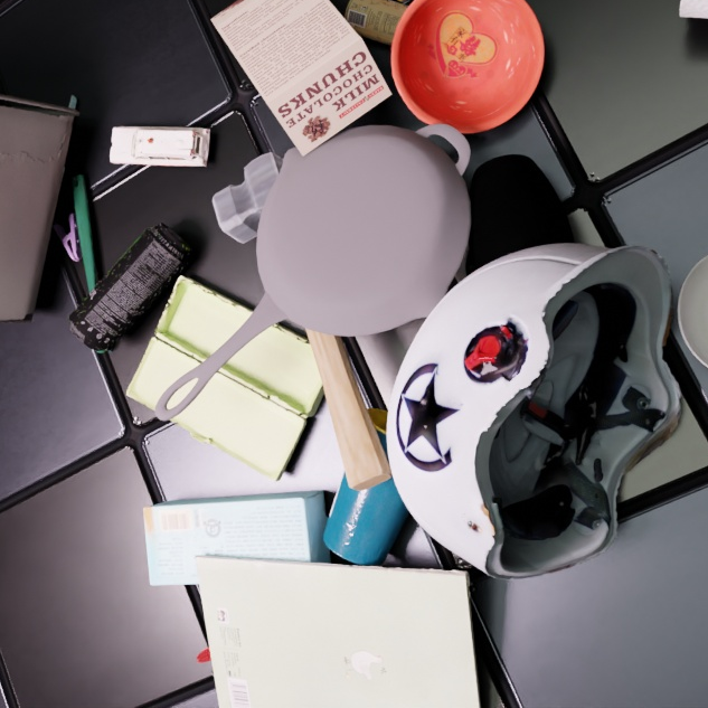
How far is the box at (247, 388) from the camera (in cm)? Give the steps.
Opposite edges: (154, 330), (313, 414)
True span parallel to the image plane ~ 17.3 cm
Span in pixels = sqrt((313 - 154)**2 + (414 - 330)**2) = 180 px
Focal length ~ 1030 px
Distance from the camera = focal length * true span / span in pixels = 1030 * 17.3 / 180 = 99.0 cm
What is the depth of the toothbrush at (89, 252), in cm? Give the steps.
Opposite edges: (74, 178), (102, 352)
True span parallel to the image plane ~ 18.2 cm
Span in pixels = sqrt((102 - 74)**2 + (352 - 178)**2) = 176 px
Distance from the camera = focal length * true span / span in pixels = 1030 * 18.2 / 176 = 106.5 cm
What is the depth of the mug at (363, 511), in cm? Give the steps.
Opposite edges: (386, 413), (330, 551)
True span parallel to the image plane ~ 13.0 cm
Span in pixels = sqrt((386 - 330)**2 + (551 - 413)**2) = 149 px
Distance from the camera = focal length * true span / span in pixels = 1030 * 13.0 / 149 = 89.9 cm
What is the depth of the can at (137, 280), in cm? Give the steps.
Opposite edges: (179, 236), (83, 342)
True span parallel to the image plane ~ 14.1 cm
Span in pixels = sqrt((179 - 83)**2 + (342 - 236)**2) = 143 px
Distance from the camera = focal length * true span / span in pixels = 1030 * 14.1 / 143 = 101.6 cm
